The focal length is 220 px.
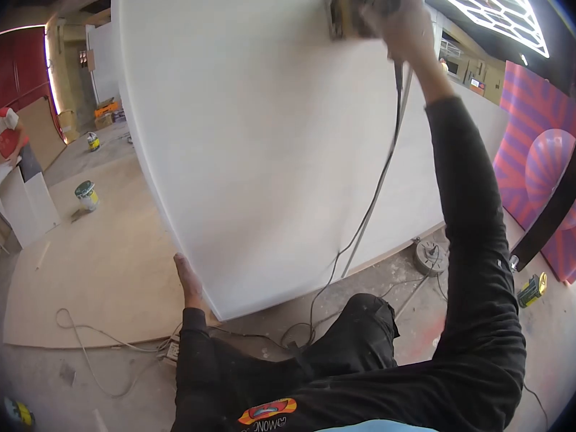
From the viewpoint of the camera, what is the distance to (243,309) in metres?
0.788

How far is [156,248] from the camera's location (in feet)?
3.217

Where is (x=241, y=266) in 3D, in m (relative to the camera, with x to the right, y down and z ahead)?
(-0.134, 0.146, 0.628)

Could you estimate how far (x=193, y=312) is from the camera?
18.01 inches

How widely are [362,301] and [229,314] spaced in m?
0.491

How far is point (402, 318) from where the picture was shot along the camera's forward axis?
84.3cm

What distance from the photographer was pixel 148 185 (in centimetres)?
33.2

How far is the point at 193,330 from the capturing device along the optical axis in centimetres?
42.8

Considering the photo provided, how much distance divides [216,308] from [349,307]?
45.6 cm

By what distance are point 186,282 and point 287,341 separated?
1.707 ft

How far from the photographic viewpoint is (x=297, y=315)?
0.880 meters

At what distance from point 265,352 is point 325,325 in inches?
10.66

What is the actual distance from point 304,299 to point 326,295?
0.101 meters

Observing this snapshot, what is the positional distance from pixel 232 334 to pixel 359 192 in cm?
71.9

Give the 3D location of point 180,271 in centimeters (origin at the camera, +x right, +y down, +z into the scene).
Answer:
(-26.2, 13.6, 49.0)

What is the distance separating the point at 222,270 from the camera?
597 millimetres

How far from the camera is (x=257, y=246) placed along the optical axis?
2.003 feet

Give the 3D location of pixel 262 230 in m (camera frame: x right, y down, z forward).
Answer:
(-0.067, 0.038, 0.582)
